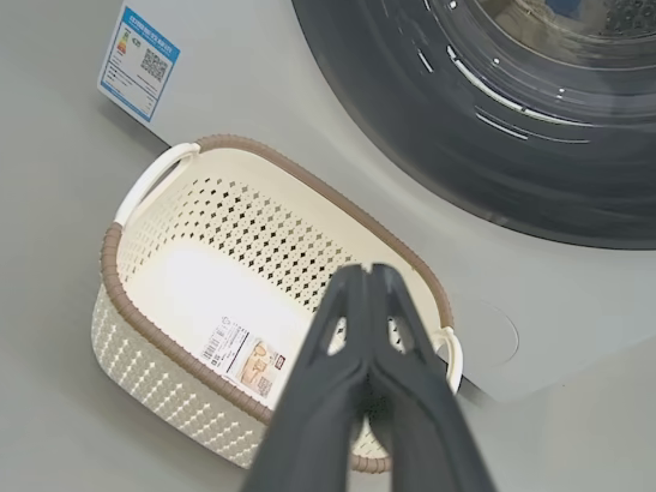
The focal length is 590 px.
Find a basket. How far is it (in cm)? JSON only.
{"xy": [235, 232], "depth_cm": 58.6}
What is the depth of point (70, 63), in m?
0.65
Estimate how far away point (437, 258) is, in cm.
57.6
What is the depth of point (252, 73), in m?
0.53
